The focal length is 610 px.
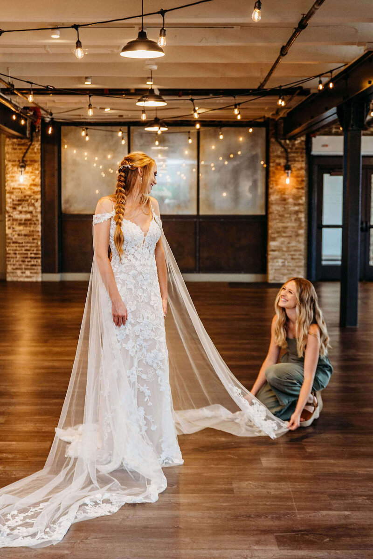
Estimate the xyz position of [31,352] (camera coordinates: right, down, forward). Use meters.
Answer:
(-1.48, 0.71, 5.83)

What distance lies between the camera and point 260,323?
7566mm

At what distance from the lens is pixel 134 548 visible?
2.32m

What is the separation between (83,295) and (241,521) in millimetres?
7810

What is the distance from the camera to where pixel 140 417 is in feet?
10.3

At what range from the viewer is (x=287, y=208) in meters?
12.1

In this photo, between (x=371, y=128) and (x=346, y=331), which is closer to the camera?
(x=346, y=331)

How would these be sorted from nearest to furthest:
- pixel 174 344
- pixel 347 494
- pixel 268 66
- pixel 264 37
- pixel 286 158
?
pixel 347 494 < pixel 174 344 < pixel 264 37 < pixel 268 66 < pixel 286 158

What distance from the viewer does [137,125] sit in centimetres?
1248

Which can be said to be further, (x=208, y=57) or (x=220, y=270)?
(x=220, y=270)

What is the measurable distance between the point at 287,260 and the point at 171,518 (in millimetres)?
9953

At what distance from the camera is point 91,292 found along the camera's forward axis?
3.21 m

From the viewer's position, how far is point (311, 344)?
3662 mm

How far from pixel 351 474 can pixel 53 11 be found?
16.3 feet

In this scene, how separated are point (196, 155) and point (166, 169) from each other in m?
0.69

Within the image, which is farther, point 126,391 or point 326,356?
point 326,356

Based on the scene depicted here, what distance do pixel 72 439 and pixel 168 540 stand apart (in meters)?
1.09

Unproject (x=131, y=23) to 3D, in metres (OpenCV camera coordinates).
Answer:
(-0.55, -2.56, 6.08)

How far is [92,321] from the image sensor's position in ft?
10.4

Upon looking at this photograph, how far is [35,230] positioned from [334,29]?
7618 mm

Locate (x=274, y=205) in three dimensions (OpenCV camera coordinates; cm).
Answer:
(175, -148, 1209)

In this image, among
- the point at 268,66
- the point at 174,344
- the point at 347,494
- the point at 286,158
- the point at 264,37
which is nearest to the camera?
the point at 347,494

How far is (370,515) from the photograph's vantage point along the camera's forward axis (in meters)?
2.60
